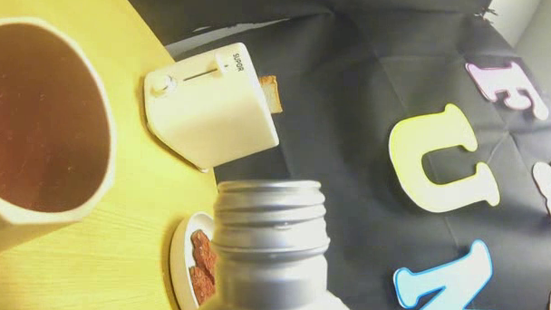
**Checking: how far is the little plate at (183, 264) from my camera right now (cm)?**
28.0 cm

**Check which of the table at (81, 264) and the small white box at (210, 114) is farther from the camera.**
The small white box

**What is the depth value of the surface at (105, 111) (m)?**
0.108 m

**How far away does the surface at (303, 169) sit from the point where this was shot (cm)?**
70.9 cm

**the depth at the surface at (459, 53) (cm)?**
90.2 cm

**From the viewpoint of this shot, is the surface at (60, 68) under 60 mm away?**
No

